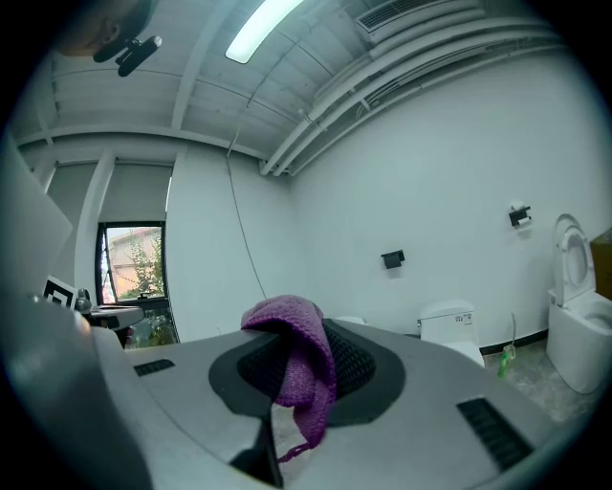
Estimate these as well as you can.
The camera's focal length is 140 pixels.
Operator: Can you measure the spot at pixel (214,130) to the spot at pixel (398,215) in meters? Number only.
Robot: 2.19
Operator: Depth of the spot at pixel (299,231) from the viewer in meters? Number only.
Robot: 2.07
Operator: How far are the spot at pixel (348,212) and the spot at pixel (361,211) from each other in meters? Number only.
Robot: 0.16
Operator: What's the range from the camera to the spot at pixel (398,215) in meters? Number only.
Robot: 1.20
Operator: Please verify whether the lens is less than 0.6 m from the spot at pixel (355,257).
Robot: No.
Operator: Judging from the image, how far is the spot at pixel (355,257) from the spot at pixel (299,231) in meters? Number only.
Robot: 0.91
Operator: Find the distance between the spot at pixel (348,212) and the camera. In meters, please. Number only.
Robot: 1.55
